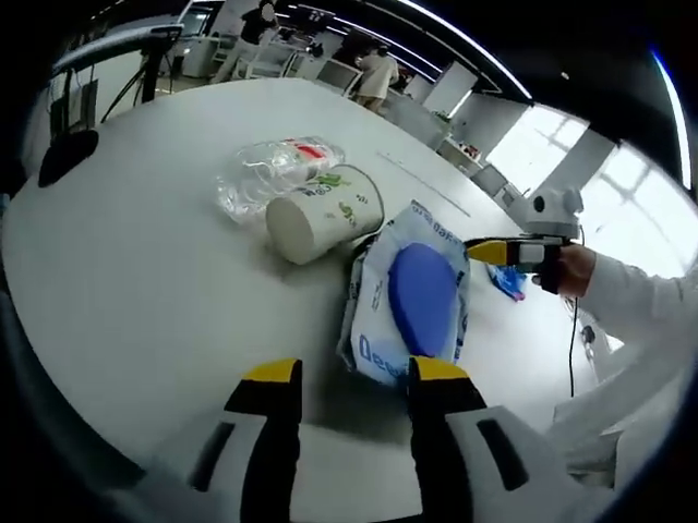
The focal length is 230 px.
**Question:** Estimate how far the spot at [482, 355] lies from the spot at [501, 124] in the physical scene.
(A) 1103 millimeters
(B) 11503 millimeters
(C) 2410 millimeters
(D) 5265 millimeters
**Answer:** (D) 5265 millimeters

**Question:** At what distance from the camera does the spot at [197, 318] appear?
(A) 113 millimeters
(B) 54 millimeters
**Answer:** (A) 113 millimeters

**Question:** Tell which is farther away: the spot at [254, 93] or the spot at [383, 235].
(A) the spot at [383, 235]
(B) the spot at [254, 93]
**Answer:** (B) the spot at [254, 93]

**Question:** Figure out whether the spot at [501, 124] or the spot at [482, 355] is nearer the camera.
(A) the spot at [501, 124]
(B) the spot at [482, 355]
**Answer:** (B) the spot at [482, 355]

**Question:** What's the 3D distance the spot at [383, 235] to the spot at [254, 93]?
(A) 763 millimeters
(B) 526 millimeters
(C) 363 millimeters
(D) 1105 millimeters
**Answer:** (B) 526 millimeters

